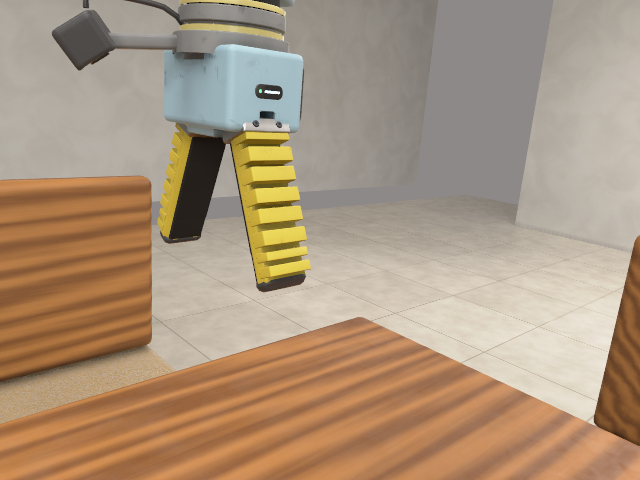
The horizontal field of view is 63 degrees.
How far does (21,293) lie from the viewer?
117.2cm

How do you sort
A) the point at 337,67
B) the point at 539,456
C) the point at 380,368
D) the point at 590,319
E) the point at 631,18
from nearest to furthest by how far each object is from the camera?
the point at 539,456 → the point at 380,368 → the point at 590,319 → the point at 631,18 → the point at 337,67

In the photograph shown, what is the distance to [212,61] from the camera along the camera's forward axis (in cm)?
29.1

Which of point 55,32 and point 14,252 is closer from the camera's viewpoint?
point 55,32

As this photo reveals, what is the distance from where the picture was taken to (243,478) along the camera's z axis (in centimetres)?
58.4

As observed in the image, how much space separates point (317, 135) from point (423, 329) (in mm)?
4674

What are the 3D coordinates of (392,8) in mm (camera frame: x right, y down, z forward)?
(1039, -3316, 7536)

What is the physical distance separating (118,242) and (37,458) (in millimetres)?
765

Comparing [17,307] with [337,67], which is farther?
[337,67]

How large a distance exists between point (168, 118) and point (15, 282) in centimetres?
101.6

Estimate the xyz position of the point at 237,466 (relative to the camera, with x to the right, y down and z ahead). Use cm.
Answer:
(-9.4, 25.9, 60.2)

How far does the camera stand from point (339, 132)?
24.324 ft

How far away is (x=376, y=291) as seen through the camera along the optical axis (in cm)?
349.2

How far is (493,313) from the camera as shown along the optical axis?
10.705 ft

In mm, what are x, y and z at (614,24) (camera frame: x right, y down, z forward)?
(2824, -2067, 5045)

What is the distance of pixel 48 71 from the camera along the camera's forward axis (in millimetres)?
4813

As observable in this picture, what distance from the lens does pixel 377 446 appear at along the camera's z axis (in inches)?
25.88

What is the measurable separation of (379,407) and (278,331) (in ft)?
6.757

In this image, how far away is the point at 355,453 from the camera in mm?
641

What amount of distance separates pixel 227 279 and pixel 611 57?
4301 mm

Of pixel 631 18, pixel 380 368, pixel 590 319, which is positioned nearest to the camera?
pixel 380 368

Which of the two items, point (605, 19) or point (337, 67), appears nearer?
point (605, 19)

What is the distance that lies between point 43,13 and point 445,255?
4142 millimetres
